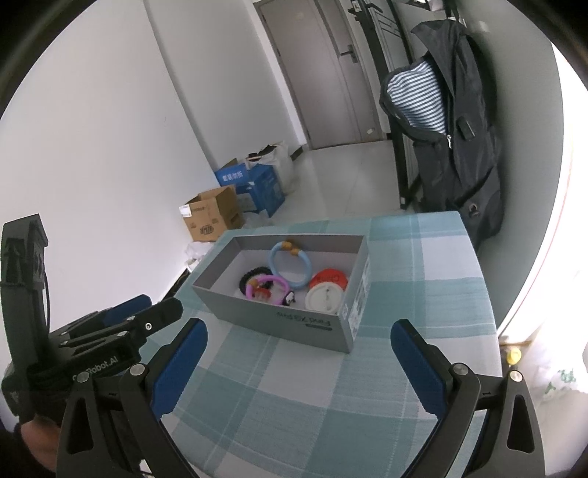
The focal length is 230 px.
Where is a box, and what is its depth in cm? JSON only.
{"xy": [344, 253], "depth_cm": 23.9}
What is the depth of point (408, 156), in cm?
90.1
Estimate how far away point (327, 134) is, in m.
2.215
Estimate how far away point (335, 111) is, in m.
1.997
